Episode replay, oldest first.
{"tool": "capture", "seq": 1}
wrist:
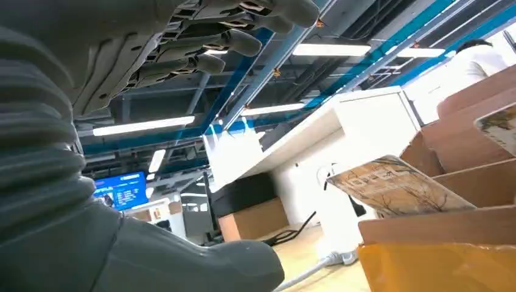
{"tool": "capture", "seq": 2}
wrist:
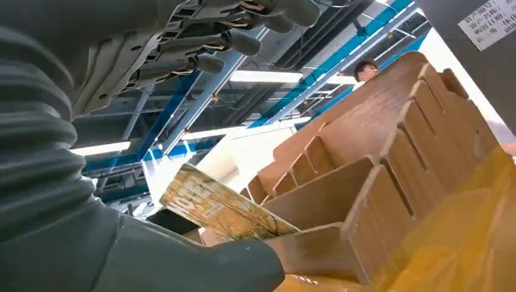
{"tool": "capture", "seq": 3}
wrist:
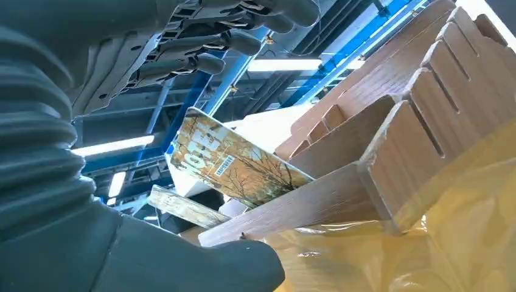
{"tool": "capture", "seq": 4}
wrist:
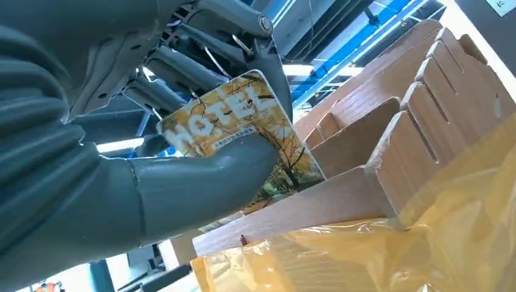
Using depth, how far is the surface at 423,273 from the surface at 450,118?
Best guess: 2.4 inches.
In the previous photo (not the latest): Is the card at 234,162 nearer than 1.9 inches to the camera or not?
no
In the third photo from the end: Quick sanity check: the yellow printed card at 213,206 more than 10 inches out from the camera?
no
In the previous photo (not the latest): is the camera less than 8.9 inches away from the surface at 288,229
yes
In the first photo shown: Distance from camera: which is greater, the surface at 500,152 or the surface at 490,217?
That's the surface at 500,152.
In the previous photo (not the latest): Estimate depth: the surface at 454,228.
Somewhere near 2.4 inches.
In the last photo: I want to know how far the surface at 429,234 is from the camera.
Depth: 2.5 inches.
